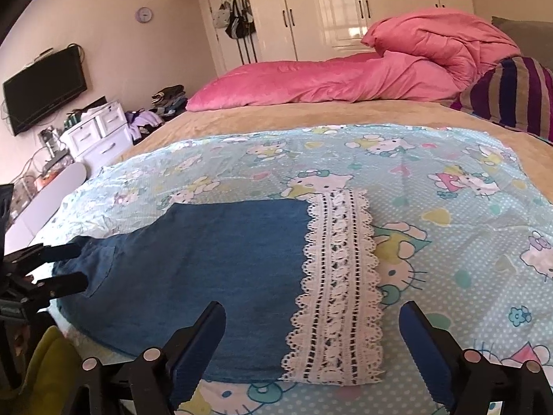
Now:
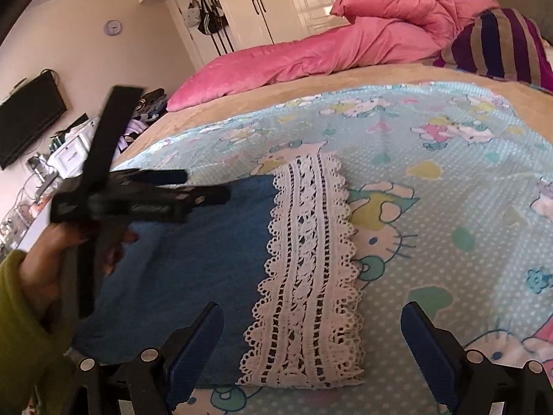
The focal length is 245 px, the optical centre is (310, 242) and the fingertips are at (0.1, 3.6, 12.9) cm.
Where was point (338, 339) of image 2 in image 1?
[370, 346]
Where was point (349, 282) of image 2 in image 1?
[375, 304]
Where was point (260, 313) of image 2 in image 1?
[299, 322]
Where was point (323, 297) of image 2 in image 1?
[357, 313]
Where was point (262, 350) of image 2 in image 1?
[302, 352]
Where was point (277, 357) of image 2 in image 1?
[316, 358]
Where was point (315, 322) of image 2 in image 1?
[351, 332]
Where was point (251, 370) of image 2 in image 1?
[293, 368]
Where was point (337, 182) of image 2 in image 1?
[365, 219]
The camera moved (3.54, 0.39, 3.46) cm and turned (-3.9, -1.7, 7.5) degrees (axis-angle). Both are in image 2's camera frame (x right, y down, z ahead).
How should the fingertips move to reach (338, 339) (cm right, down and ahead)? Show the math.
Match in image 1: (370, 346)
Lens distortion: too large to triangulate
Estimated depth ≈ 11.4 cm
Right of the camera ≈ 1.4 cm
Down from the camera ≈ 4.8 cm
Offset = (right, down, depth) − fingertips = (1.4, 4.8, 11.4) − (0.1, 3.6, 12.9) = (1.3, 1.2, -1.5) cm
Between the fingers? yes
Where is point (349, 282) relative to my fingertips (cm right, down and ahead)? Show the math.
Match in image 1: (375, 304)
Lens distortion: too large to triangulate
Estimated depth ≈ 13.9 cm
Right of the camera = (x − centre x) × depth ÷ focal length = (349 − 310) × 13.9 ÷ 245 = 2.2 cm
Down from the camera = (y − centre y) × depth ÷ focal length = (282 − 242) × 13.9 ÷ 245 = 2.3 cm
Offset = (right, down, depth) − fingertips = (2.2, 2.3, 13.9) − (0.1, 3.6, 12.9) = (2.1, -1.3, 1.0) cm
Between the fingers? maybe
